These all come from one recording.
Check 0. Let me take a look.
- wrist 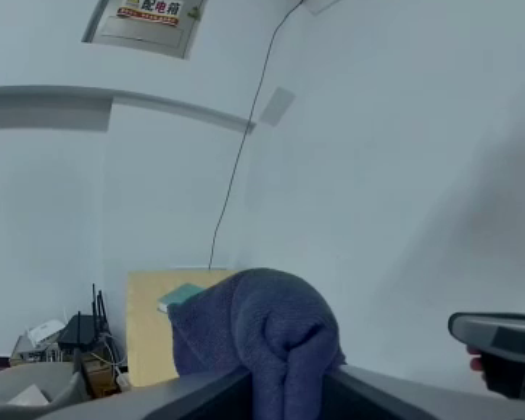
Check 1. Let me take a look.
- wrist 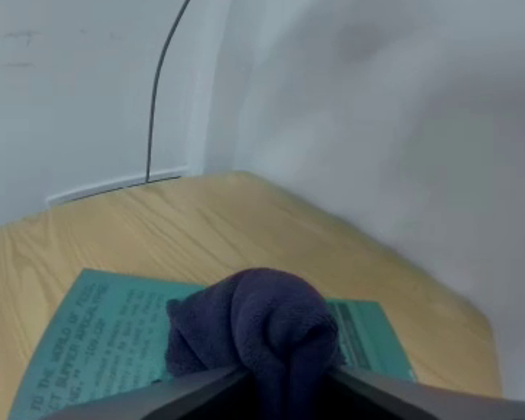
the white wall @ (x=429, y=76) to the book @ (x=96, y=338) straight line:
19.9 in
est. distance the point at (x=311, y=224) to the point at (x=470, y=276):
12.3 in
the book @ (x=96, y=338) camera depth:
3.9 in
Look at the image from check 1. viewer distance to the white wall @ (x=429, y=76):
11.2 in
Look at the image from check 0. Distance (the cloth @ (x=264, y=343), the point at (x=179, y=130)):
43.1 in
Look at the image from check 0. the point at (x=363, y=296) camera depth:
23.0 in
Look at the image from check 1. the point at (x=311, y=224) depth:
14.6 in
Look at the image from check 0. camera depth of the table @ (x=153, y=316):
23.4 in
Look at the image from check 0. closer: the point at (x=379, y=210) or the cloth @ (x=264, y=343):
The cloth @ (x=264, y=343)
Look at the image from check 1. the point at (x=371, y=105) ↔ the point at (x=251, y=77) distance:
11.7 in
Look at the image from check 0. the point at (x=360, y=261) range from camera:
24.4 in
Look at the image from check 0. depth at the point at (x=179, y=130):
39.7 in
